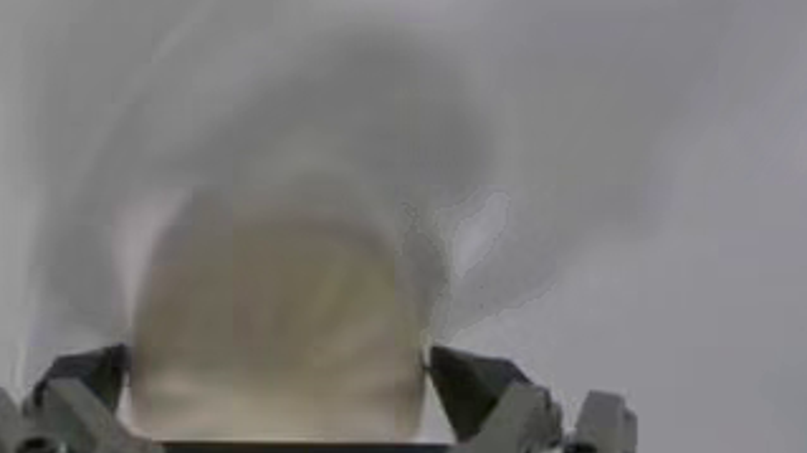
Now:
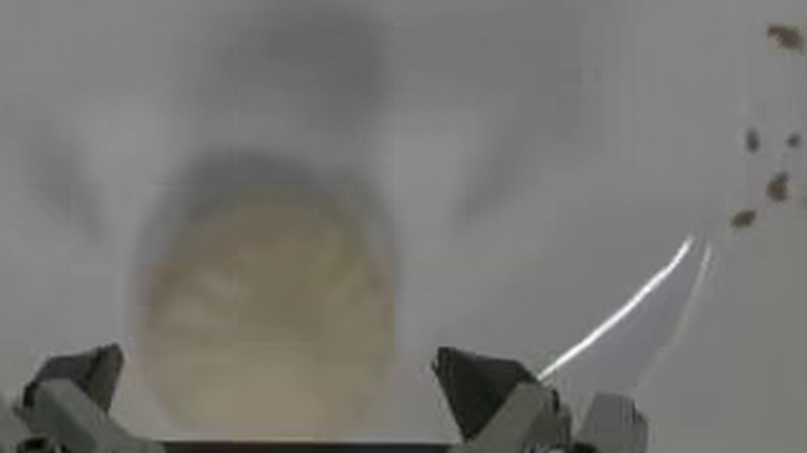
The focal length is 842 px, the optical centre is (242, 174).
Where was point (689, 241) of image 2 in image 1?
out of view
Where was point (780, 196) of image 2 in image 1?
out of view
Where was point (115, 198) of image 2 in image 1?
out of view
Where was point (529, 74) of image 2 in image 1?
out of view
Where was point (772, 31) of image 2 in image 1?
out of view
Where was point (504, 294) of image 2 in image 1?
out of view
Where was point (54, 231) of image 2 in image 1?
out of view
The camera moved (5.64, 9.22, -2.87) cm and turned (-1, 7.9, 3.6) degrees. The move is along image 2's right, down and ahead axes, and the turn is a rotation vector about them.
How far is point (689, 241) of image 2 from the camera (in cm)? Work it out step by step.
Match in image 1: out of view, so can't triangulate
Estimated depth ≈ 29.9 cm
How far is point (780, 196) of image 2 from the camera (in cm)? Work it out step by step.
Match in image 1: out of view, so can't triangulate
Estimated depth ≈ 31.0 cm
